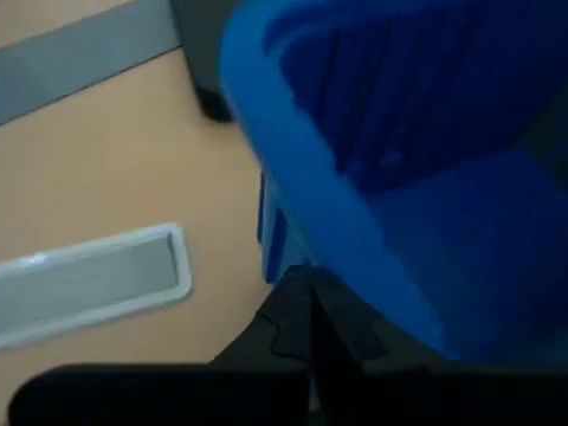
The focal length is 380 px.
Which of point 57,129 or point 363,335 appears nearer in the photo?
point 363,335

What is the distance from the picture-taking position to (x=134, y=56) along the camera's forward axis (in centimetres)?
41.6

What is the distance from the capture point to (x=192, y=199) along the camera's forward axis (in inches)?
13.40

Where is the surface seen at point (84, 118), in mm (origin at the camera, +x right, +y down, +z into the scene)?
(-203, -96, 382)

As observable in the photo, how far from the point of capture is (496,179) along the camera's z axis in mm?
311

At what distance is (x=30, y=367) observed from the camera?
0.877 feet

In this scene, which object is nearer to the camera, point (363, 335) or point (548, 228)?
point (363, 335)

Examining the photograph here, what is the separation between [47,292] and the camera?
29.6cm

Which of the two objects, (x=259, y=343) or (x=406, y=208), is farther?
(x=406, y=208)

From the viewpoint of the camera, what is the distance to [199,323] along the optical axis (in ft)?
0.941

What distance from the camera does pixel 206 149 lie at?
1.209 feet

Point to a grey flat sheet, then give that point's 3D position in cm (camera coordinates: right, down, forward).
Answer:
[47,59], at (-25.7, -16.7, 40.7)

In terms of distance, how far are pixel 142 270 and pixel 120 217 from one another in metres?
0.055

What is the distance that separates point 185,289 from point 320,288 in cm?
23.4

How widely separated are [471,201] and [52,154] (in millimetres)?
375

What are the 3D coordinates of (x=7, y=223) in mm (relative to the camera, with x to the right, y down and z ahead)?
(-238, 9, 320)

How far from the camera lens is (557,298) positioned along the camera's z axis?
0.908ft

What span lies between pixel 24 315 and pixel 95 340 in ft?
0.205
